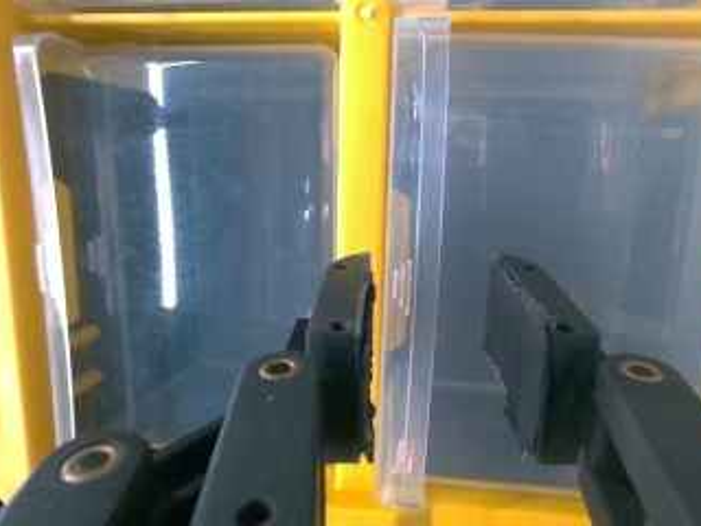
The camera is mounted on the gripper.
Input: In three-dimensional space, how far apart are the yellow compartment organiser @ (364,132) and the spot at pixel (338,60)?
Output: 2.1 cm
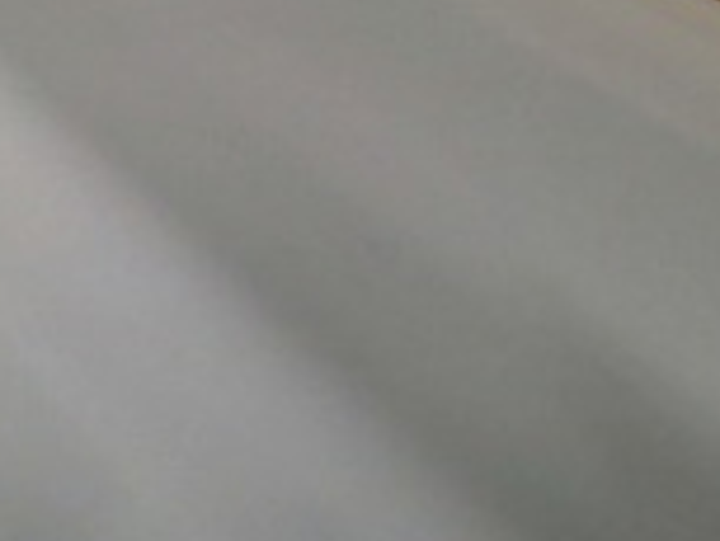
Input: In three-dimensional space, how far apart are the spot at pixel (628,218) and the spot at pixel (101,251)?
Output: 9.2 cm
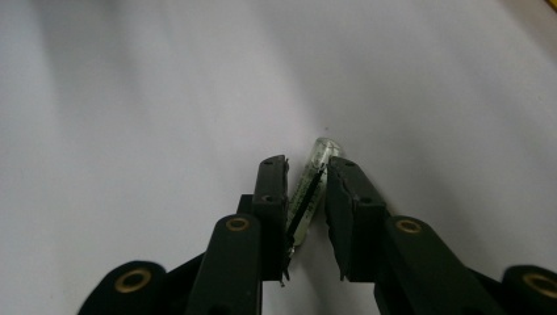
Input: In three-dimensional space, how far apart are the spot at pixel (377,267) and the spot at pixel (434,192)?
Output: 5.7 cm
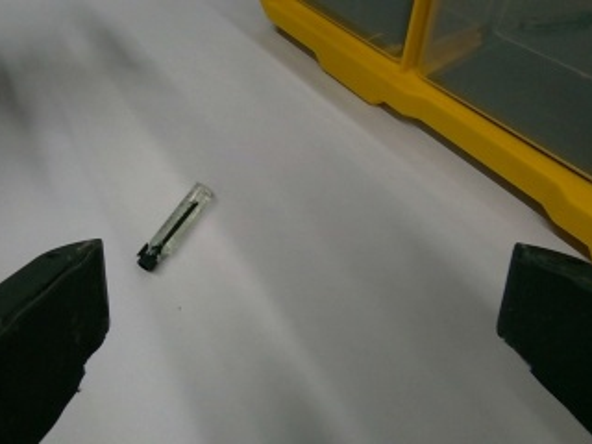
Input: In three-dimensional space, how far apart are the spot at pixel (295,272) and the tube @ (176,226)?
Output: 6.3 cm
